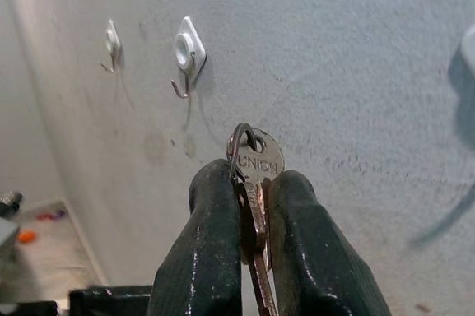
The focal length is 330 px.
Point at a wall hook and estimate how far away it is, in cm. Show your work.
Position in the image: (188, 48)
Edge pixels: (187, 97), (191, 23)
Span in the image = √((191 - 187)² + (97 - 23)²) = 74 px
Actual span ≈ 6.8 cm
Depth = focal length × actual span / span in the image = 330 × 6.8 / 74 = 30.3 cm
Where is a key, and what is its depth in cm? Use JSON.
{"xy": [258, 160], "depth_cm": 10.6}
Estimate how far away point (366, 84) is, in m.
0.17
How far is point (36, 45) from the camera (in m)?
1.00
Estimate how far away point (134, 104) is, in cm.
46.6
